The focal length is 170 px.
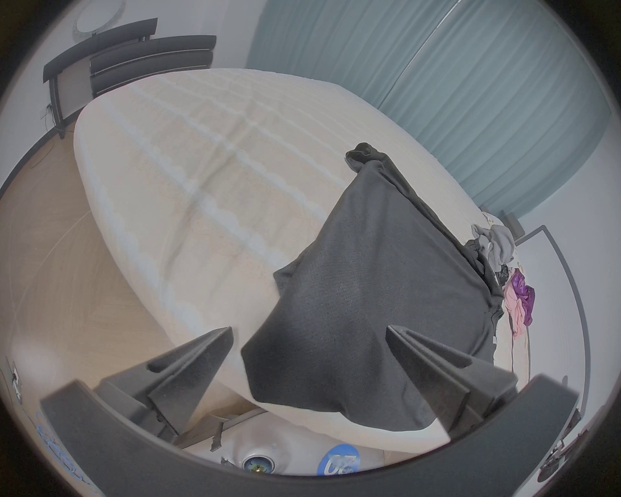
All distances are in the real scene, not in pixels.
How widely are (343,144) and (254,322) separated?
340mm

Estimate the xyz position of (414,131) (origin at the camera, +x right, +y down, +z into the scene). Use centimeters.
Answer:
(88.5, -99.5, 110.1)

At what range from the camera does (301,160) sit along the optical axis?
0.21m

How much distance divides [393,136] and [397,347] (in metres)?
0.77

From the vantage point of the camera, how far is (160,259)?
0.10 m

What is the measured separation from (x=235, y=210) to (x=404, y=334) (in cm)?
15.5

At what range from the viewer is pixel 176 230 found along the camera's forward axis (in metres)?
0.11

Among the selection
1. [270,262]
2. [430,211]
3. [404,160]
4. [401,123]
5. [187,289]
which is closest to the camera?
[187,289]

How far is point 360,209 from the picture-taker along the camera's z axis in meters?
0.19

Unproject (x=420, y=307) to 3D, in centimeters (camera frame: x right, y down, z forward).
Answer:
(13.1, 7.1, 17.0)

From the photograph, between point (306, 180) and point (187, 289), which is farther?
point (306, 180)

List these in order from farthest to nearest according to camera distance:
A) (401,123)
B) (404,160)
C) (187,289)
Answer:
(401,123) > (404,160) > (187,289)

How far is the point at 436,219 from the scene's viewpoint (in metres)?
0.29

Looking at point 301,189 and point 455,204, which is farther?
point 455,204

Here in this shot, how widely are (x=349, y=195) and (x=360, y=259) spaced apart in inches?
3.08

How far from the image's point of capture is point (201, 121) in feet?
0.59

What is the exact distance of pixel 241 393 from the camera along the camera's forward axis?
0.09 meters

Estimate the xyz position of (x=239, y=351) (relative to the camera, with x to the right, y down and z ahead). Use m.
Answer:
(-0.048, 0.070, 0.098)

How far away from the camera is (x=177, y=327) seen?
93 millimetres

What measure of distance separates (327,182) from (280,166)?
0.212 ft

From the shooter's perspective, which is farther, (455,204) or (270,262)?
(455,204)

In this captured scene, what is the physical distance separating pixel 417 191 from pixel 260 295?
40.5 centimetres

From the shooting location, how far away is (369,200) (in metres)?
0.21
